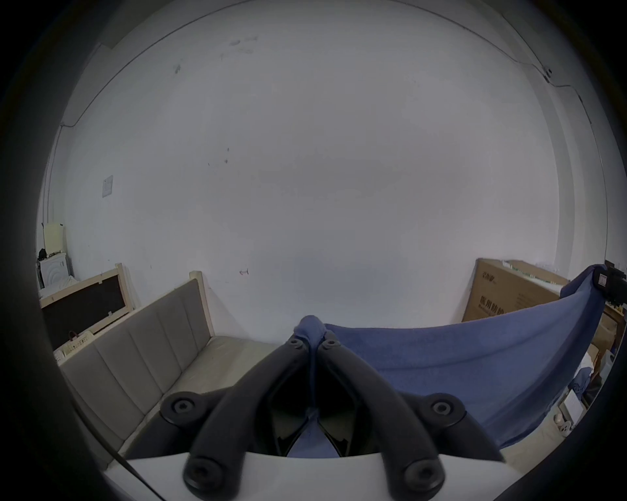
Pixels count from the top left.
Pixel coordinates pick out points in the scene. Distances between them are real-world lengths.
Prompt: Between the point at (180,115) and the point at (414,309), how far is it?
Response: 1726 millimetres

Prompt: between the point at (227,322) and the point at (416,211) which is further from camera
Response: the point at (227,322)

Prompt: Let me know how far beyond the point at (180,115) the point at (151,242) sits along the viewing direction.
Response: 165 millimetres

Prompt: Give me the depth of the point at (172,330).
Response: 598 millimetres

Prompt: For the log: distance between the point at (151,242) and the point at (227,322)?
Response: 706 millimetres

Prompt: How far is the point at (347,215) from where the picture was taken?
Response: 778 millimetres

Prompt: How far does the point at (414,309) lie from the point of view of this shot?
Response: 852 millimetres

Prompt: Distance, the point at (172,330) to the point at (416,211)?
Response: 1208 millimetres

